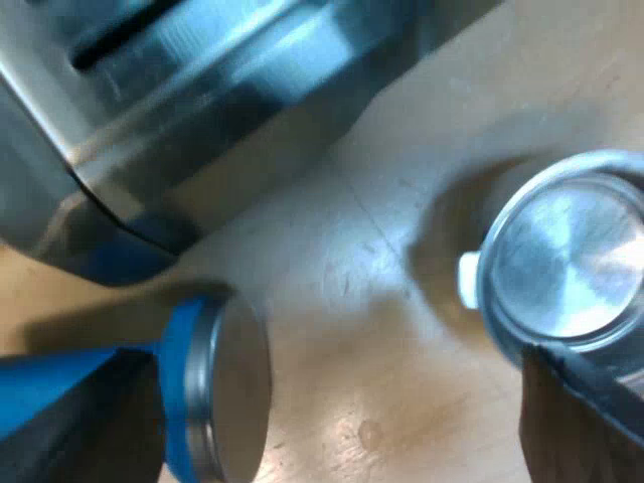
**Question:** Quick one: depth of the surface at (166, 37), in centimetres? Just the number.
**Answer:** 11.7

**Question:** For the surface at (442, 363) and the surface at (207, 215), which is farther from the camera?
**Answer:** surface at (442, 363)

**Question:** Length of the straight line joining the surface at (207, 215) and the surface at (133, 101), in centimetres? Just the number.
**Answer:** 4.0

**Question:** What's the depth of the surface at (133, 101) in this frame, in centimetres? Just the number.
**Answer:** 11.8

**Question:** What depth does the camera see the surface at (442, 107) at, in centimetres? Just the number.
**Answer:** 18.0

